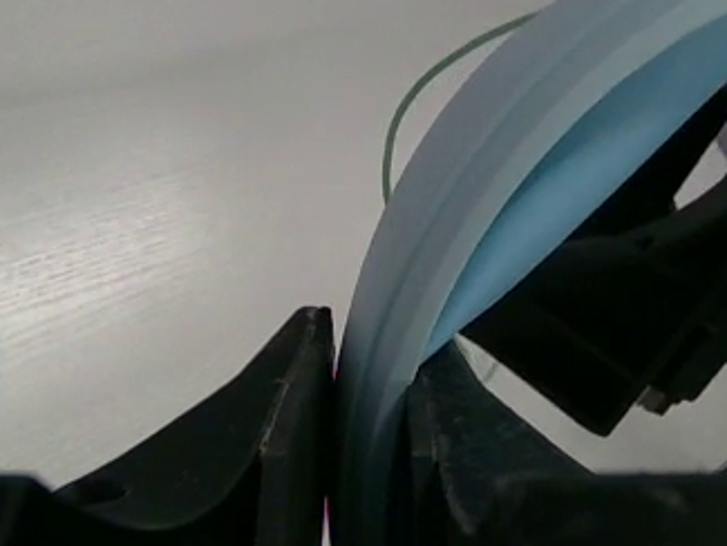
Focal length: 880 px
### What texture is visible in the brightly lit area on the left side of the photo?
Fine, streaky lines resembling wood grain are visible there.

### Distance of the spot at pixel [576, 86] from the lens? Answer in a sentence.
The distance from the camera to the spot at pixel [576, 86] comes out to 107 mm.

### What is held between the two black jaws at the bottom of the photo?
A curved, pale blue-grey band-like object

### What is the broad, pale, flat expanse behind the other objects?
A tabletop-like surface

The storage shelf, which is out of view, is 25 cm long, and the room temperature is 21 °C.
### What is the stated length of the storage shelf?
25 cm

